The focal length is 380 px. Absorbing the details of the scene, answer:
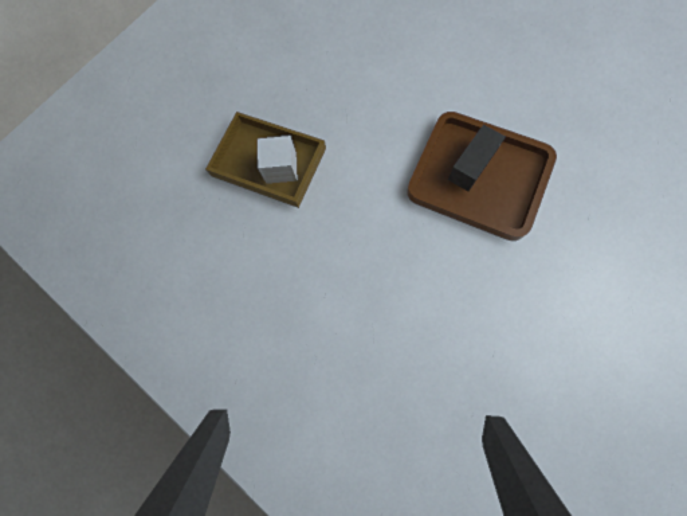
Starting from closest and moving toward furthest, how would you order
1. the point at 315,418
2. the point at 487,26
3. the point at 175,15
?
the point at 315,418, the point at 487,26, the point at 175,15

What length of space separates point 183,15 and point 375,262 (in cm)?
38.6

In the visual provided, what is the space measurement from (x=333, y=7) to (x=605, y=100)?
32.0 centimetres

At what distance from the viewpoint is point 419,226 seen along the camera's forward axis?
371mm

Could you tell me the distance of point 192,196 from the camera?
0.393m

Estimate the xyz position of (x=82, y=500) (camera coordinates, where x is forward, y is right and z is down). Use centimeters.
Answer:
(118.8, -81.8, 75.9)

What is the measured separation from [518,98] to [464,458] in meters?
0.357

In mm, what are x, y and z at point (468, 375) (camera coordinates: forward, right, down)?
(331, 110, 103)

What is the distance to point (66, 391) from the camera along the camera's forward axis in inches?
50.44

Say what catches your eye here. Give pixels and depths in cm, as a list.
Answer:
- block (277,159): 36.0 cm
- tray (498,187): 37.4 cm

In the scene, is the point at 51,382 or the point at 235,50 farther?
the point at 51,382

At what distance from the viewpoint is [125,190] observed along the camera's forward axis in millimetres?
400

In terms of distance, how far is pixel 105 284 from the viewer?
37.3cm

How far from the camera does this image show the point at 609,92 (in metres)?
0.398

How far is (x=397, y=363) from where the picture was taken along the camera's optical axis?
337 mm

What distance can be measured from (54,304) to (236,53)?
1.366 m

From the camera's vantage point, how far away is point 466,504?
305 millimetres

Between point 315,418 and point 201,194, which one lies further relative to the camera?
point 201,194
